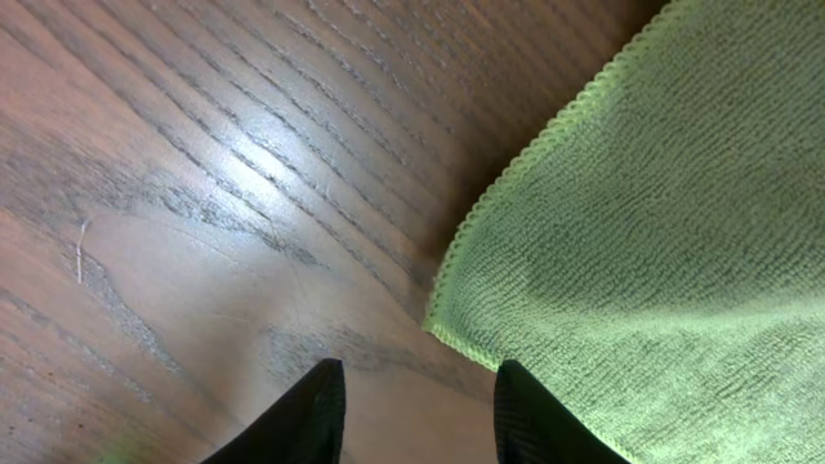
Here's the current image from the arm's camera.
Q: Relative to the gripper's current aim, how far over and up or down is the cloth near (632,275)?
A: 6.3cm right, 0.9cm up
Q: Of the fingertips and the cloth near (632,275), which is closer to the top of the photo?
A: the cloth near (632,275)
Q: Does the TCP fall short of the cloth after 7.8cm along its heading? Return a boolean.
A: false
